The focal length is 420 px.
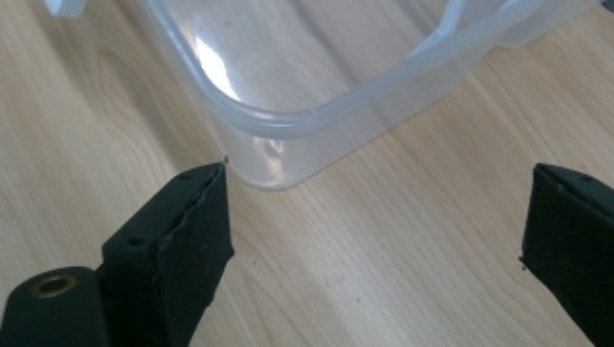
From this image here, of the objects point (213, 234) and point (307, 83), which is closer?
point (213, 234)

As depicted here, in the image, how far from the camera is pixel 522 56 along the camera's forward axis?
0.298 m

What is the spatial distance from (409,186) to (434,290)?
0.062 metres

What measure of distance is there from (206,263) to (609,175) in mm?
297

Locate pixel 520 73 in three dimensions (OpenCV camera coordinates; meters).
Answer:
(0.158, -0.073, 0.293)

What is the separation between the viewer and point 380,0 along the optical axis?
300 millimetres

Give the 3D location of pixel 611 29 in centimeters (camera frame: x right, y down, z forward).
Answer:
(25.0, -11.8, 31.8)

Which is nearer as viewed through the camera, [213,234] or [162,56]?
[213,234]

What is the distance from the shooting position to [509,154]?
27.0 cm

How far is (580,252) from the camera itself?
7.6 cm

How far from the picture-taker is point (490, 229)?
250 mm

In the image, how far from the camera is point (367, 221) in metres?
0.244

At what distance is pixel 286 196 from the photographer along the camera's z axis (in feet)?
0.803

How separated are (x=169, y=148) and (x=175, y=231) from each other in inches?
7.25

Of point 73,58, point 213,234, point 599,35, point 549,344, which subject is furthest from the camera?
point 599,35

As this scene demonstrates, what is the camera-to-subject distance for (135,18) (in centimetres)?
27.3

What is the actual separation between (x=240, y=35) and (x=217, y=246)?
214 mm

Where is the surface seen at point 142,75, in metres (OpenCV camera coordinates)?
(-0.099, -0.060, 0.260)

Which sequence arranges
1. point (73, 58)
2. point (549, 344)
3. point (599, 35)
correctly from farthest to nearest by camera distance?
point (599, 35)
point (73, 58)
point (549, 344)

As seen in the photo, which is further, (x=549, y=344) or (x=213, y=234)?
(x=549, y=344)

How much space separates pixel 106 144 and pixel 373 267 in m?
0.166

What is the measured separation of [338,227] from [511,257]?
108 mm

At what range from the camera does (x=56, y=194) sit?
23.3cm
